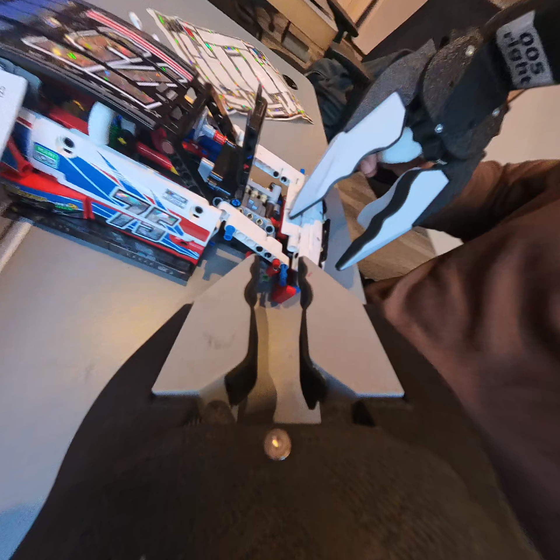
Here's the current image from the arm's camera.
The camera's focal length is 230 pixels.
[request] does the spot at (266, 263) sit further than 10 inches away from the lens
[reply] No.
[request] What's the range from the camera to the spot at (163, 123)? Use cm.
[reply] 11.7 centimeters.
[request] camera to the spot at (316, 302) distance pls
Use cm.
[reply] 9.5 centimeters.
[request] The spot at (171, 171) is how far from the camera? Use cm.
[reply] 16.6 centimeters.
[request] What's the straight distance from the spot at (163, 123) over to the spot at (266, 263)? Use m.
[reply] 0.102 meters.
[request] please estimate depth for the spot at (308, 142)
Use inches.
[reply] 13.9 inches.
